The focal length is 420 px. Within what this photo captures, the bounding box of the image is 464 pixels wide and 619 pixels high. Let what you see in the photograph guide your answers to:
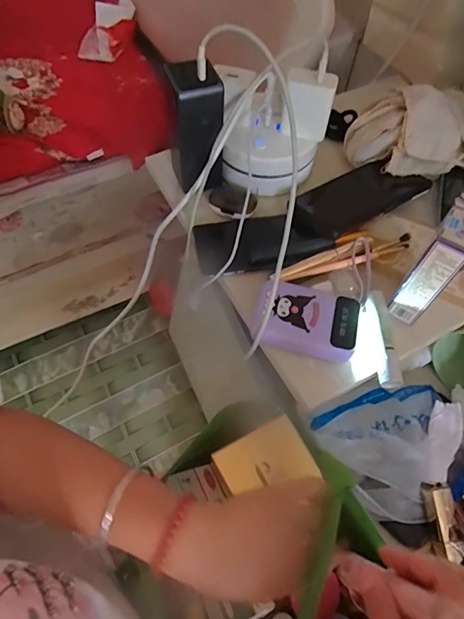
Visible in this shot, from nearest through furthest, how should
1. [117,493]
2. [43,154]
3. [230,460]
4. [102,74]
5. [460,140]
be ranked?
[117,493] → [230,460] → [460,140] → [43,154] → [102,74]

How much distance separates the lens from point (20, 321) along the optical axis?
3.420ft

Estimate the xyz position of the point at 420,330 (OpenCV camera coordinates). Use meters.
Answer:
(0.191, 0.021, 0.425)

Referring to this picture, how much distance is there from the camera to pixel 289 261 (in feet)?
1.441

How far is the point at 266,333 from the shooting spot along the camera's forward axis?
1.263ft

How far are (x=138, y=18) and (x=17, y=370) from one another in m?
0.985

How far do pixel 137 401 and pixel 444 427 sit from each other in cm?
84.9

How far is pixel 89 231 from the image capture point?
100.1cm

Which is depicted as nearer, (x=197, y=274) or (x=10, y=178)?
(x=10, y=178)

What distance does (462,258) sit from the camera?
32.9 centimetres

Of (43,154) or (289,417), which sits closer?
(289,417)

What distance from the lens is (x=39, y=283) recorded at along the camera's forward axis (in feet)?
3.311

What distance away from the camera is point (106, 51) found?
1.038 m

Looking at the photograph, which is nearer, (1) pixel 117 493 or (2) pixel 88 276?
(1) pixel 117 493

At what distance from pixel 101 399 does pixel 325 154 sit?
0.882 metres

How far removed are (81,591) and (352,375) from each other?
0.885 feet

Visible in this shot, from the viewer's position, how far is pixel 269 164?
1.531 feet

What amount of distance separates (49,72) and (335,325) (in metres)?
0.981

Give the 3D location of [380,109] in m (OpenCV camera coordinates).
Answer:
(0.182, -0.245, 0.512)

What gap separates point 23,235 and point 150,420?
0.567 m

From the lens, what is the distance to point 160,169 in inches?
22.24

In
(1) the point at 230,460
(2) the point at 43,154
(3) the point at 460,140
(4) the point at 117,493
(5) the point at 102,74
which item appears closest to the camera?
(4) the point at 117,493

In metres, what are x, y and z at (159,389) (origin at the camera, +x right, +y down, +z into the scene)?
(-0.198, 0.218, 1.142)
